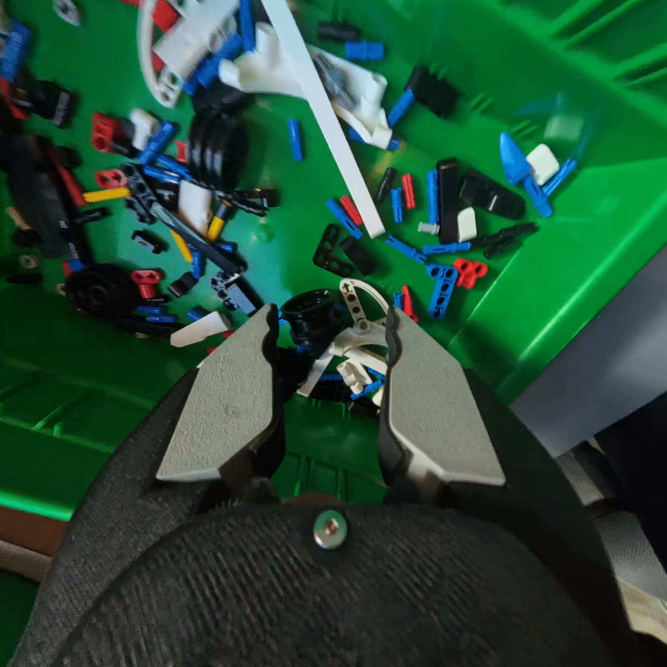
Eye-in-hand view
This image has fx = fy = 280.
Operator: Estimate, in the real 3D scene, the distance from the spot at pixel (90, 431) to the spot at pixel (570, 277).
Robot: 8.7 inches.
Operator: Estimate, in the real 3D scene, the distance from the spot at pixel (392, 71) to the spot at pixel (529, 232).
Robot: 3.9 inches.
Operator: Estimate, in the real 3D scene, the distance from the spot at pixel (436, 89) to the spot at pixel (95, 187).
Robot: 6.7 inches.
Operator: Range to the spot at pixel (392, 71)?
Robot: 4.8 inches.
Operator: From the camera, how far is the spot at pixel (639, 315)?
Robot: 6.8 inches.
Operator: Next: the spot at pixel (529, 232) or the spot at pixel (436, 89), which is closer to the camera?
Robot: The spot at pixel (436, 89).
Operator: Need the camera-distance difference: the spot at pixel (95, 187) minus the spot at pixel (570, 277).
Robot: 0.9 inches.
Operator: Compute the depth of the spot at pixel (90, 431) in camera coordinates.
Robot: 4.9 inches.
